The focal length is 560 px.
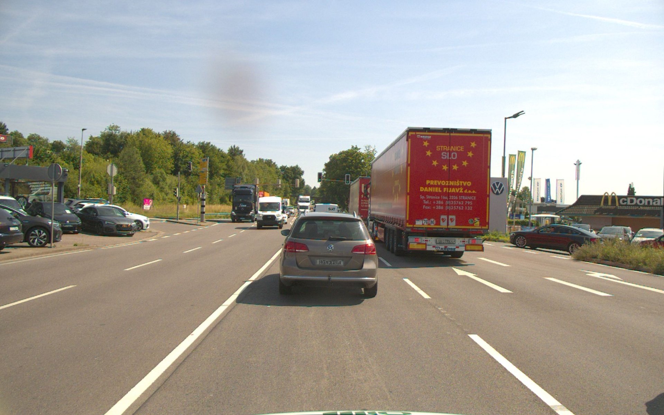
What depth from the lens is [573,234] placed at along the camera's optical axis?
27.3 m

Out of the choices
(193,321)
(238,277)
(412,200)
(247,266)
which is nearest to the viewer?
(193,321)

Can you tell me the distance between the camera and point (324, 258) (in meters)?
9.02

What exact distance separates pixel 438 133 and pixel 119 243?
53.0 feet

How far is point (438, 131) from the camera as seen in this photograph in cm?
1688

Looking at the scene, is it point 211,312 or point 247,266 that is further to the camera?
point 247,266

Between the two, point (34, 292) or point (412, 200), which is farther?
point (412, 200)

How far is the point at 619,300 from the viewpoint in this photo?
10.2 meters

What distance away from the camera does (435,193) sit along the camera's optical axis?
1681cm

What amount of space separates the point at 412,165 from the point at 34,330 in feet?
38.0

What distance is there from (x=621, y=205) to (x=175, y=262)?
45.2m

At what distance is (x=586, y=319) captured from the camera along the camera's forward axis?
26.8ft

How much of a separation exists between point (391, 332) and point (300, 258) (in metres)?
2.49

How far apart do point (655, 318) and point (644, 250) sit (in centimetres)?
922

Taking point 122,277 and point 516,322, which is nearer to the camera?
point 516,322

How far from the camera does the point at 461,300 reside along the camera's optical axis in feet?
32.0

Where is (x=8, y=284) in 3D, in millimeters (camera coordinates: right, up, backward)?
(-6655, -1554, -11313)

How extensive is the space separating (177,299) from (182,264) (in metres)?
6.56

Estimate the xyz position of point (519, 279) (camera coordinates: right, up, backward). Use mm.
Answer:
(4273, -1688, -13105)

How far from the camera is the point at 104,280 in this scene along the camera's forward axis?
12124 millimetres

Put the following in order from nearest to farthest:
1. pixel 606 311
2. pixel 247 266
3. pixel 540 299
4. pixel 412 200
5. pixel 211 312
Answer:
pixel 211 312
pixel 606 311
pixel 540 299
pixel 247 266
pixel 412 200

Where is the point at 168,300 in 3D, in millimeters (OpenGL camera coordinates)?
(-2846, -1546, -9424)

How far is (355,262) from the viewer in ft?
29.7
